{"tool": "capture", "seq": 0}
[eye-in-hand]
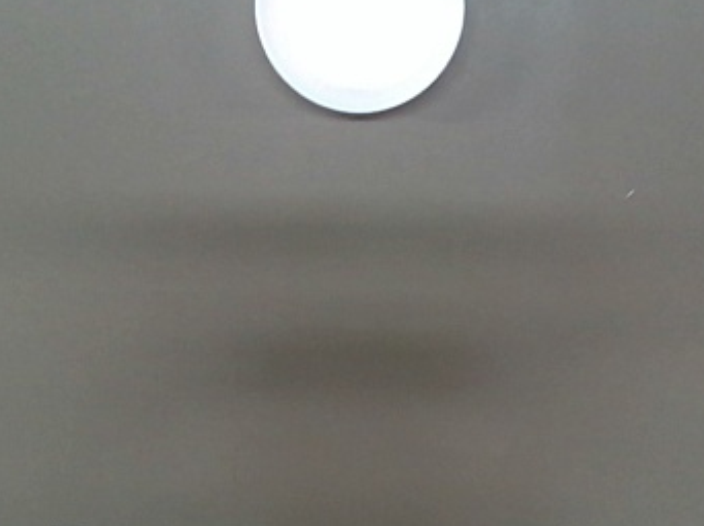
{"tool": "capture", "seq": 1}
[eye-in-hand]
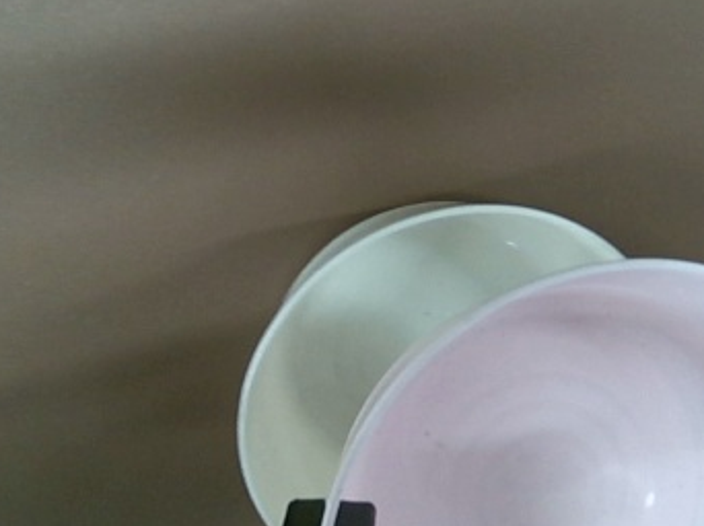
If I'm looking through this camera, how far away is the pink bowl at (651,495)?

193 mm.

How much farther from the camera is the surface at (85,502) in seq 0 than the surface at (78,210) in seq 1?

358 mm.

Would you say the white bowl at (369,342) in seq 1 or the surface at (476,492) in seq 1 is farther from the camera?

The white bowl at (369,342) in seq 1.

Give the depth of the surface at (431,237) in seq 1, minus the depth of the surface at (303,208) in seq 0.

-288 mm.

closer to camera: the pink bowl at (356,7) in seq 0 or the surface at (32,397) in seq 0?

The pink bowl at (356,7) in seq 0.

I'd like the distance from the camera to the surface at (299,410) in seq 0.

559 mm.

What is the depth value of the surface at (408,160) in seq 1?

236 mm.

